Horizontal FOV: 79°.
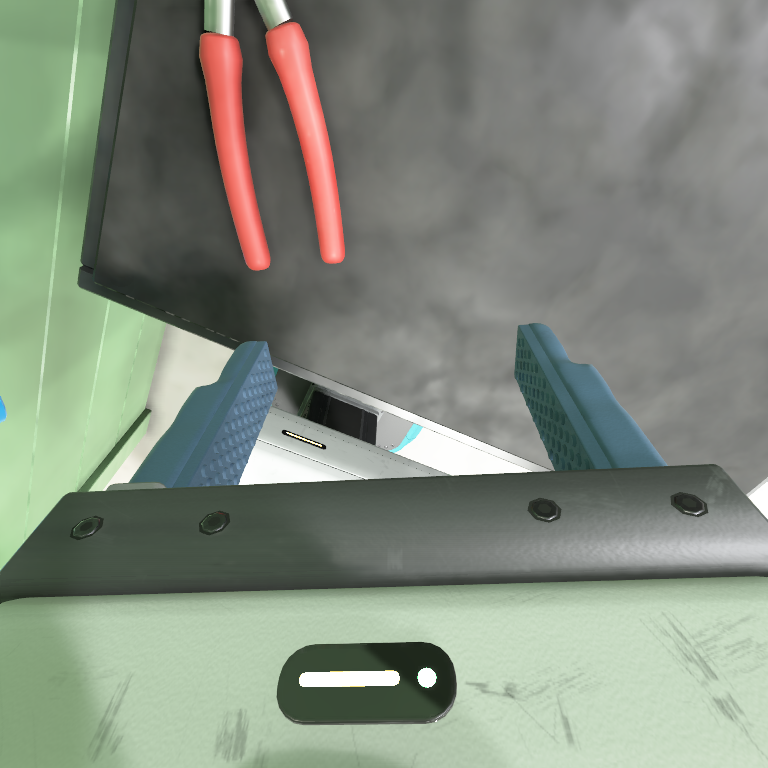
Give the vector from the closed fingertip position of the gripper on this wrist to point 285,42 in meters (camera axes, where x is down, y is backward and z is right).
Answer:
(-0.133, -0.030, -0.044)

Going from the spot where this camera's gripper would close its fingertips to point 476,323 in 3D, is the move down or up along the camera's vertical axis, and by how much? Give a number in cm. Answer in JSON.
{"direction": "up", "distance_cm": 2.6}

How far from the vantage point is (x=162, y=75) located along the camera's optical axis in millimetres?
214

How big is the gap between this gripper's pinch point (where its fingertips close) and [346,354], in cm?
12.6

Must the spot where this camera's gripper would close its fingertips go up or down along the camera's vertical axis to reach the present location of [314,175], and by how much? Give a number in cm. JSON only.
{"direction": "up", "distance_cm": 9.0}

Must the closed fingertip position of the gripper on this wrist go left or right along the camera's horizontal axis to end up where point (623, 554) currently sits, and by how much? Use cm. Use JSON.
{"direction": "right", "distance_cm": 2.9}

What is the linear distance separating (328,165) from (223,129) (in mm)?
49

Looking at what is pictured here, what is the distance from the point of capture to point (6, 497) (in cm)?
78.5

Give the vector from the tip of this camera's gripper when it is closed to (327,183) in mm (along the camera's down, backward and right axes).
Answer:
(-87, -61, -30)

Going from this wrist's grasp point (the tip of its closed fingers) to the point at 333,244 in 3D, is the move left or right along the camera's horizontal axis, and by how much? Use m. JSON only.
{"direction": "left", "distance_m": 0.029}

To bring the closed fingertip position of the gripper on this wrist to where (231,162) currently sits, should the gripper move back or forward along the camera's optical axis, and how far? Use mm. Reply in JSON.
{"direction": "forward", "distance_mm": 56}

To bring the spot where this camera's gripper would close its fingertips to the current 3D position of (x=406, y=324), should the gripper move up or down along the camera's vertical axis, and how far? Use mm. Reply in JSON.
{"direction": "up", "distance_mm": 26}

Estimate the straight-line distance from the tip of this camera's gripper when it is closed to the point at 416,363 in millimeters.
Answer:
127

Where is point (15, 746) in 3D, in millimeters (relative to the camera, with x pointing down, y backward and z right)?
(37, -47, -38)

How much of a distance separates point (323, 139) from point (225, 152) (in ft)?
0.152

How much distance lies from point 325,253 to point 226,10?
4.15 inches

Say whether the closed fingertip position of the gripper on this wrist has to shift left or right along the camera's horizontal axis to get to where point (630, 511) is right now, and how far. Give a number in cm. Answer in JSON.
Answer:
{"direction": "right", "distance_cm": 3.3}

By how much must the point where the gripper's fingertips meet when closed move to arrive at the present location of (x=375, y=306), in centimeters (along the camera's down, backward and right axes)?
(-3.6, -10.7, -0.8)

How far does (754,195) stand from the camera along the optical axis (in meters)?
0.235

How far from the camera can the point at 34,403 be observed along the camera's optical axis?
747 millimetres
